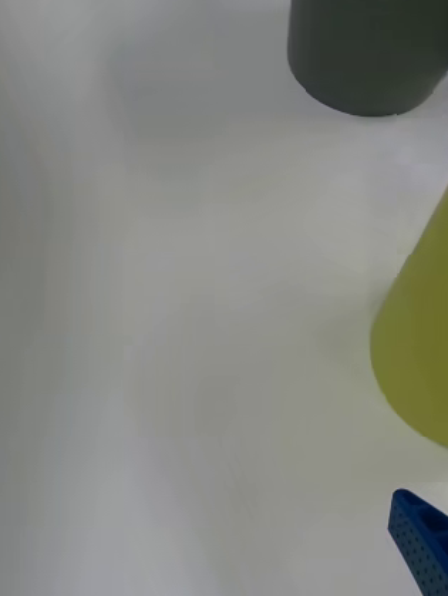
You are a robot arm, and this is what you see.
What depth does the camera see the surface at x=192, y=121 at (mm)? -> Roughly 569 mm.
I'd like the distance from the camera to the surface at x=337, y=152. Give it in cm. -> I'd estimate 56.8 cm.
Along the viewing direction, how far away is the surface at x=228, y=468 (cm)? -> 42.5 cm, roughly.
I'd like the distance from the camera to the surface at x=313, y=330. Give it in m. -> 0.483 m or so.
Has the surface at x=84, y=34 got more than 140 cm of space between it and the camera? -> no
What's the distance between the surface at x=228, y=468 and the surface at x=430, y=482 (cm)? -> approx 16.0 cm
